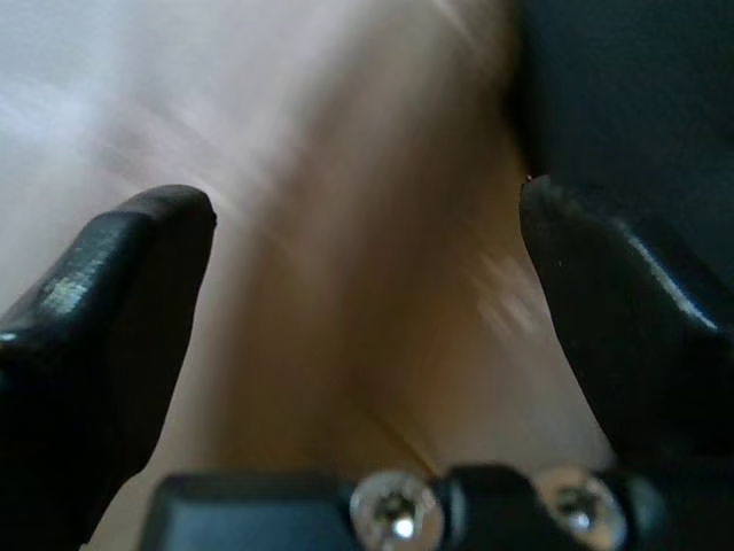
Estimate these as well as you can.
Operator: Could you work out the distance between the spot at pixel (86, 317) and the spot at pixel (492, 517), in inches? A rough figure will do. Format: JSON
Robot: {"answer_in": 2}
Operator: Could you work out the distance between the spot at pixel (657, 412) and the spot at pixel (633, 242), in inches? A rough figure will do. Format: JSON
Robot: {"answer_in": 1}
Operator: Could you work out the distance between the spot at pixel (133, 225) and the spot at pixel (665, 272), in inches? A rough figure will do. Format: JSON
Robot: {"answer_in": 3}
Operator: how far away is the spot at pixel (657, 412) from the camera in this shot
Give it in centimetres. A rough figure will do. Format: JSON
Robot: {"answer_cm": 6}
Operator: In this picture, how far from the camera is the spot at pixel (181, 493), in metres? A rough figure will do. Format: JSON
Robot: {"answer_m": 0.04}
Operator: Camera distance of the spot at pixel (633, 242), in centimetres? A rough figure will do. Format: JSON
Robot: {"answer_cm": 6}
